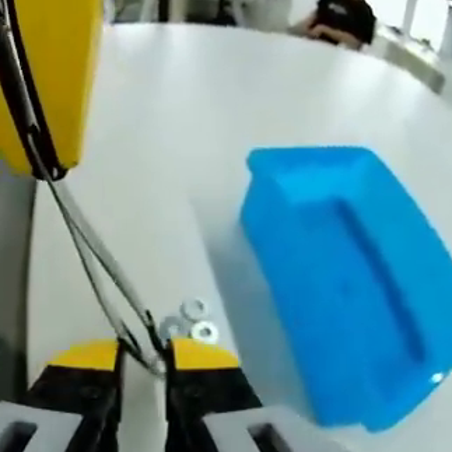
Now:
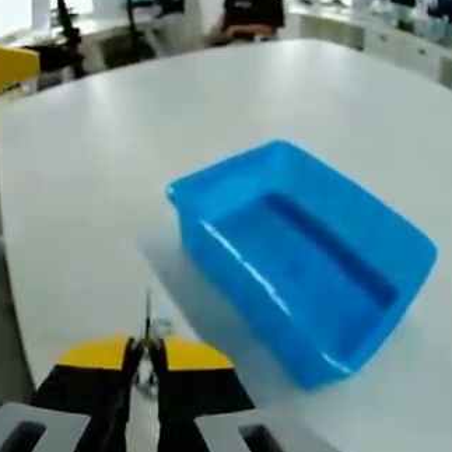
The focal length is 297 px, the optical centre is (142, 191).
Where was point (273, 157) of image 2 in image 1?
[356, 163]
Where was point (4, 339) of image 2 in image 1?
[12, 263]
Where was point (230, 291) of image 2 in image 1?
[278, 288]
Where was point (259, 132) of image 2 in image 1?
[336, 133]
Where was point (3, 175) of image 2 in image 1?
hidden
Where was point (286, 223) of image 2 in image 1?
[346, 235]
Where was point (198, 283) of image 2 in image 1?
[245, 267]
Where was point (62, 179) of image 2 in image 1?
[124, 112]
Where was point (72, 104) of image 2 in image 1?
[149, 44]
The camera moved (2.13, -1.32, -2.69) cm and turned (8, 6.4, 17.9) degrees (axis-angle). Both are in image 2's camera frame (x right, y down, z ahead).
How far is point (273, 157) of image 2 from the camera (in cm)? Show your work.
In image 1: (356, 163)
Lens distortion: too large to triangulate
Depth by eye ≈ 23.9 cm
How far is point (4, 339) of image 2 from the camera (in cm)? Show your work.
In image 1: (12, 263)
Lens distortion: too large to triangulate
Depth by eye ≈ 18.8 cm
